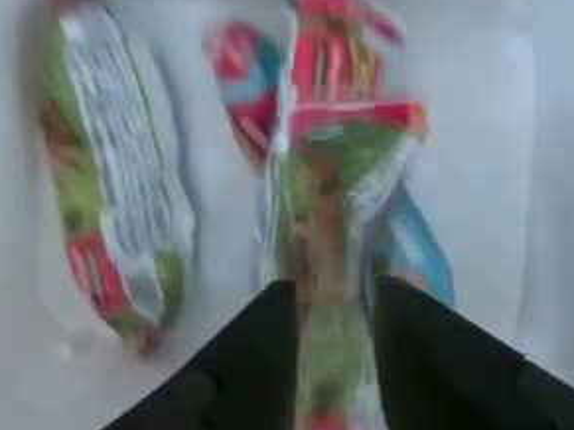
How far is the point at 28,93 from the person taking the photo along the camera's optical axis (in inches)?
8.07

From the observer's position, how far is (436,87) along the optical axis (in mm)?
225

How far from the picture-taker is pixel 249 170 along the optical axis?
22.5cm

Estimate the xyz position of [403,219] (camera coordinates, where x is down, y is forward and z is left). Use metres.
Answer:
(0.001, 0.202, -0.036)

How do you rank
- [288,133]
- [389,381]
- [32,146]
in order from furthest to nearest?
[32,146] → [288,133] → [389,381]

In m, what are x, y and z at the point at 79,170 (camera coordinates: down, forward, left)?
(-0.015, 0.212, 0.070)

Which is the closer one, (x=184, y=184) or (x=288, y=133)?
(x=288, y=133)

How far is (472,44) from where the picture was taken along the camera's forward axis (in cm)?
22.2

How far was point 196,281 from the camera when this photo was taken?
0.22 meters

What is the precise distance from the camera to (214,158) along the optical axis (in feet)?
0.74

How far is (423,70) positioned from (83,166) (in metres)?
0.12

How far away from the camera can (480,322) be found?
23.0cm

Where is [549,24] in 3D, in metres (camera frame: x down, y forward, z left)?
(-0.062, 0.210, -0.085)

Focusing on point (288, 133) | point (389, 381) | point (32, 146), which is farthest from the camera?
point (32, 146)

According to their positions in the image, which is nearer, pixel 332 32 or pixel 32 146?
pixel 332 32

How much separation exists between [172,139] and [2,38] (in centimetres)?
6.3

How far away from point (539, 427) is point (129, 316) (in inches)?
6.72

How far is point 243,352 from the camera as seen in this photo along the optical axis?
0.08m

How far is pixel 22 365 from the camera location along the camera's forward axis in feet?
0.61

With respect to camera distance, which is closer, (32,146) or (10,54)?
(10,54)

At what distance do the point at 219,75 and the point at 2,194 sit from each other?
3.09 inches

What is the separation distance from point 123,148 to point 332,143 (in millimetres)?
73

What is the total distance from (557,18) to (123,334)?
175 millimetres
